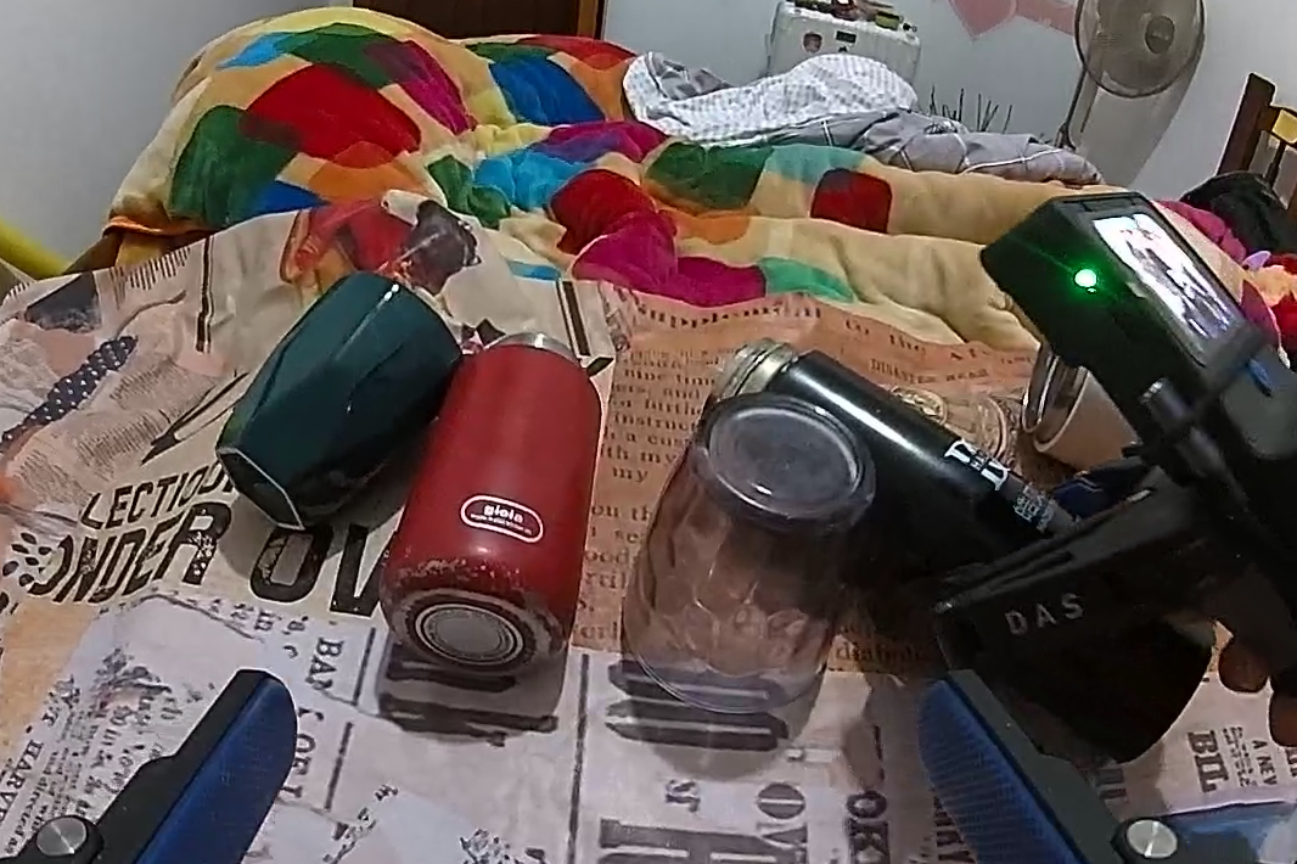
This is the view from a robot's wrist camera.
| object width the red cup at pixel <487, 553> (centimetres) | 5.6 |
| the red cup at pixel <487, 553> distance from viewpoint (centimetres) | 20.7 |
